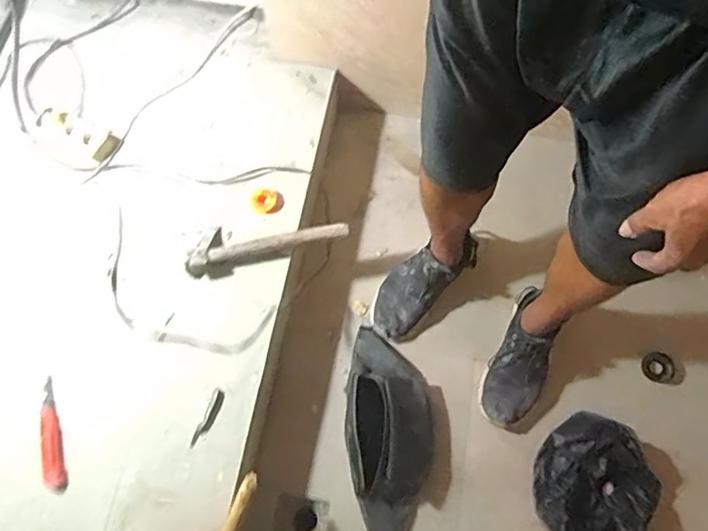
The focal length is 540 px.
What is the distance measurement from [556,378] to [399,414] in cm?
34.5

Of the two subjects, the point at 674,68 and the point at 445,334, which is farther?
the point at 445,334

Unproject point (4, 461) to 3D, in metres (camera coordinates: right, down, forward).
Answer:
(-0.582, 0.326, 0.898)

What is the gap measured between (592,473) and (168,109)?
3.725ft

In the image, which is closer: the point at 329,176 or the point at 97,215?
the point at 97,215

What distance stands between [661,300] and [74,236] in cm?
121.4

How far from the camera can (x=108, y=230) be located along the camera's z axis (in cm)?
108.2

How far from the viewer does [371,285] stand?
1159mm

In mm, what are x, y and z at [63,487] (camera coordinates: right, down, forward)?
(-486, 370, 901)

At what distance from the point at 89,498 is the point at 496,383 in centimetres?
75.2

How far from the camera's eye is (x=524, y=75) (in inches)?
21.77

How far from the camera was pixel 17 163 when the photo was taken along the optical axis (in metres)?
1.09

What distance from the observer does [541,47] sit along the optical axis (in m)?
0.52

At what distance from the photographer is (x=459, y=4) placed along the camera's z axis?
1.730 ft

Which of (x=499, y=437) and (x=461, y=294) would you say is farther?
(x=461, y=294)

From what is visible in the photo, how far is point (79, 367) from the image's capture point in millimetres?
992

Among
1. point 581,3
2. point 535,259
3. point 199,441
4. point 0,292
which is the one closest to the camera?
point 581,3

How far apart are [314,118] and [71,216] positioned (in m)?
0.54

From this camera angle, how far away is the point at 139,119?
3.798 ft

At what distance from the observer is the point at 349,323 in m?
1.14

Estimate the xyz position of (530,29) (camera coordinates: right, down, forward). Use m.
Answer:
(0.168, -0.225, 0.514)

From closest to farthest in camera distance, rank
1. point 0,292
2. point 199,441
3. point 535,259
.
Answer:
1. point 199,441
2. point 0,292
3. point 535,259

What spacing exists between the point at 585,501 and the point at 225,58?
1173 millimetres
